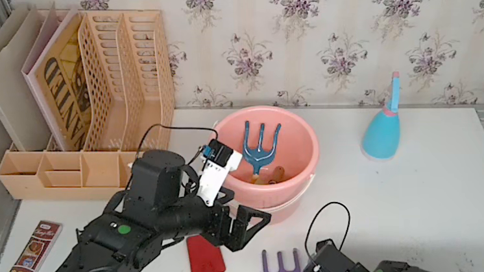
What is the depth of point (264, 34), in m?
1.12
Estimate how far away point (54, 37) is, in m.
0.94
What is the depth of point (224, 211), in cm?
67.3
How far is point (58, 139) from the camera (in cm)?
99.1
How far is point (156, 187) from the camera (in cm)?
59.8
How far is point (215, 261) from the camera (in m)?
0.95
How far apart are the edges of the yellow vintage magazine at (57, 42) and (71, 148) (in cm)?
22.6
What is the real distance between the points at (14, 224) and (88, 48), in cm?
41.3
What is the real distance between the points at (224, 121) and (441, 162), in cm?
54.2
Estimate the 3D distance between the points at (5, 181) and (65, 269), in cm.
57.2
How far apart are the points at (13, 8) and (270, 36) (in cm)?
56.9
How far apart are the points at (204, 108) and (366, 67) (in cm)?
43.2
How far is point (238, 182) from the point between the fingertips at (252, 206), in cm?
9.6
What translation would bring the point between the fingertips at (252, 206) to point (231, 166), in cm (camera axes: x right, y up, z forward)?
-2.9, 6.7, -7.7
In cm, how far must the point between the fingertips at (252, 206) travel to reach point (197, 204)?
12.1
